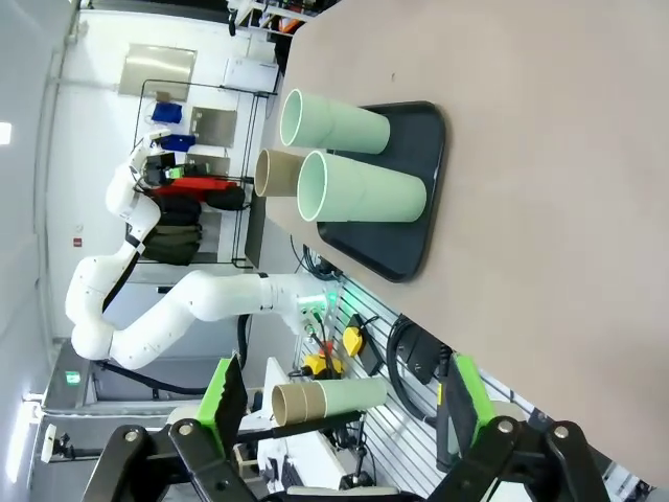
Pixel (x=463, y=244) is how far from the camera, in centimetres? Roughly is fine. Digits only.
44
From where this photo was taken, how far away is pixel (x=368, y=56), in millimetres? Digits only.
636
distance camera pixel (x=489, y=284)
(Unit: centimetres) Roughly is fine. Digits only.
41
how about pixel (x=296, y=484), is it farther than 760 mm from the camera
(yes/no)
Yes
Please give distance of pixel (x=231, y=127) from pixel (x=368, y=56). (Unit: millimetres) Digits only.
3759
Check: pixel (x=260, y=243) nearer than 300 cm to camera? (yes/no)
No
